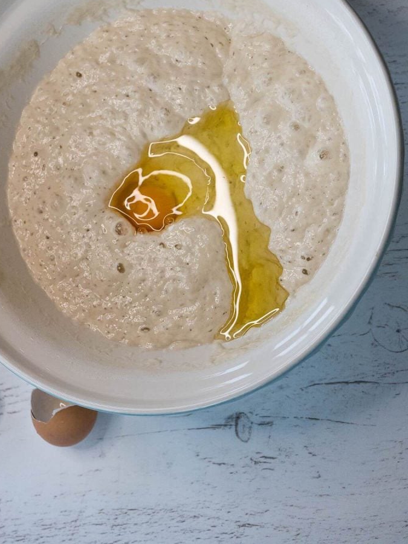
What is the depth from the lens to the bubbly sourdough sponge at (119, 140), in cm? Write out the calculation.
Edge pixels: (7, 178), (348, 178)
Physical size across the line of sight ≈ 21.7 cm
Apparent size = 348 - 7 = 341 px
Focal length ≈ 1200 px
Distance from the camera = focal length · physical size / apparent size = 1200 · 21.7 / 341 = 76.4 cm
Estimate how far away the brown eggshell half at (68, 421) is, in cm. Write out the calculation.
Edge pixels: (30, 399), (95, 424)
Physical size across the line of sight ≈ 4.5 cm
Apparent size = √((95 - 30)² + (424 - 399)²) = 70 px
Distance from the camera = focal length · physical size / apparent size = 1200 · 4.5 / 70 = 77.1 cm
